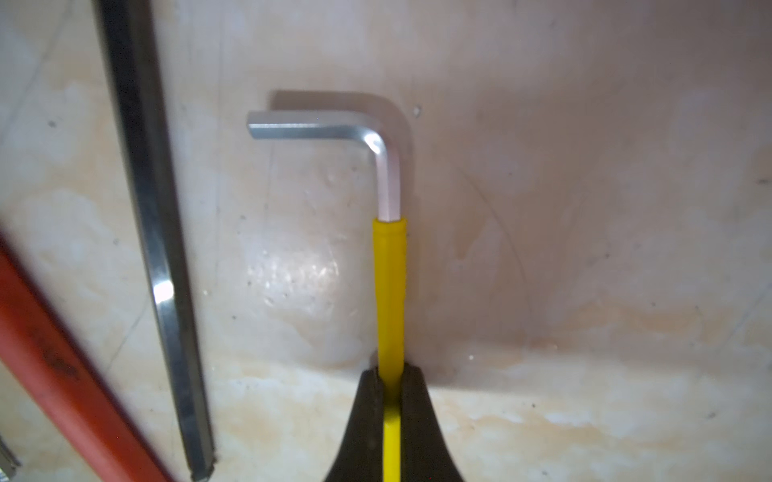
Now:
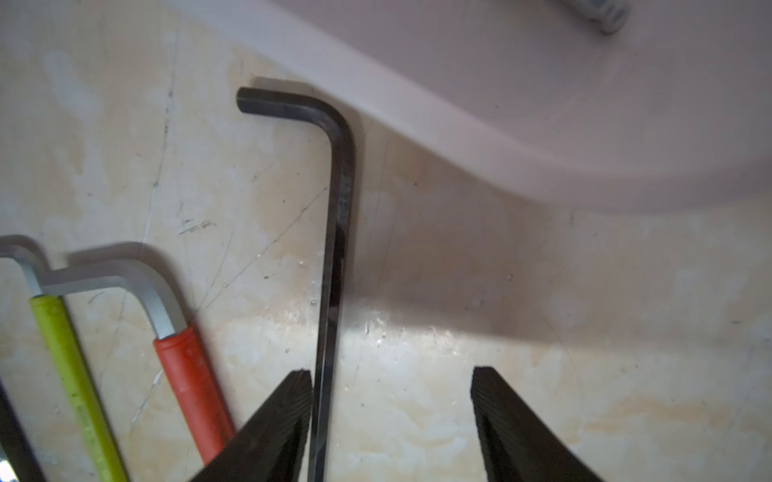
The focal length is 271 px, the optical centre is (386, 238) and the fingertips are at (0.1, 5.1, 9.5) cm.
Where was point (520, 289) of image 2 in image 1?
[434, 134]
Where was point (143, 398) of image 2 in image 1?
out of view
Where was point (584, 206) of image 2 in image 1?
out of view
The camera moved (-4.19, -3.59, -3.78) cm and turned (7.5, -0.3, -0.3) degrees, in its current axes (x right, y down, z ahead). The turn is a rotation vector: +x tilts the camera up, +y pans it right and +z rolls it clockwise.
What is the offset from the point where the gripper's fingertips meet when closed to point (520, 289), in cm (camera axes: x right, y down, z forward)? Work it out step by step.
In image 1: (434, 134)
Lens distortion: small
Without the rotation = (434, 134) rotated by (-7.5, 0.3, 0.3) degrees = (434, 173)
Disparity in y = 173 − 289 = -116 px
Pixels from centre = 173 − 238 = -65 px
Depth = (focal length × move down − pixels from centre × move ahead) ÷ disparity = (271 × (-3.59) − (-65) × (-3.78)) ÷ (-116) = (-972.89 − 245.7) ÷ (-116) = -1218.59 ÷ (-116) = 10.5 cm
Right of the camera ≈ 5.2 cm
Down from the camera ≈ 1.8 cm
Offset = (right, down, depth) − fingertips = (5.2, 1.8, 10.5) − (0.1, 5.1, 9.5) = (5.1, -3.3, 1.0) cm
Between the fingers? no
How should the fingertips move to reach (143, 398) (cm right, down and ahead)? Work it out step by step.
In image 1: out of view, so can't triangulate
Estimated depth ≈ 13.4 cm
Right of the camera ≈ -12.1 cm
Down from the camera ≈ 7.4 cm
Offset = (right, down, depth) − fingertips = (-12.1, 7.4, 13.4) − (0.1, 5.1, 9.5) = (-12.2, 2.3, 3.9) cm
Between the fingers? no
